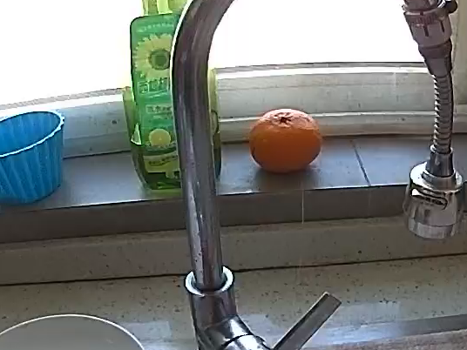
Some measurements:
If the arm adds an item to the left end of the row formed by the orange at (285, 138) and the tall faucet at (196, 123), which one does it go next to, the orange at (285, 138) or the tall faucet at (196, 123)? -> the tall faucet
Name the side of the orange at (285, 138) where the blue cup at (18, 153) isn't, right or left. -> right
If a grayscale depth render shows close things white and distant things black, which would be whiter, the orange at (285, 138) or the tall faucet at (196, 123)? -> the tall faucet
After trading the spots of the blue cup at (18, 153) and the tall faucet at (196, 123), which way would the blue cup at (18, 153) have moved in the picture, left or right? -> right
If the blue cup at (18, 153) and the tall faucet at (196, 123) were towed in a line straight toward the camera, would the blue cup at (18, 153) be in front? -> no
